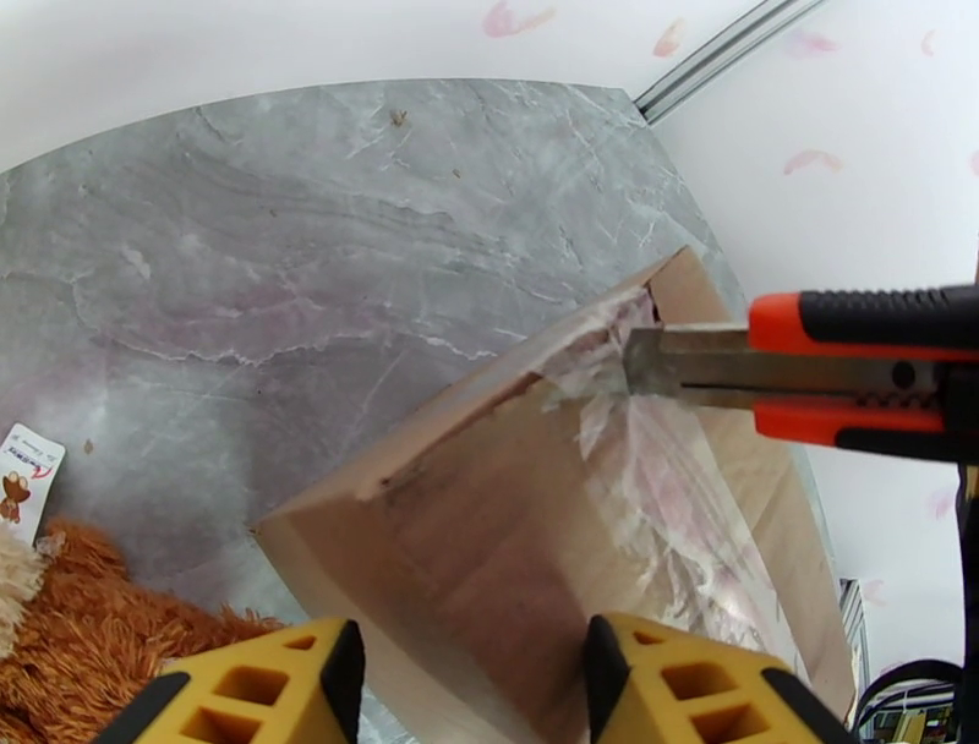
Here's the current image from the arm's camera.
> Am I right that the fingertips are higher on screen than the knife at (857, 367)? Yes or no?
No.
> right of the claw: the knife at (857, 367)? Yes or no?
Yes.
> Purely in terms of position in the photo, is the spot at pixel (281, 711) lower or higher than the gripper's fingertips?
Lower.
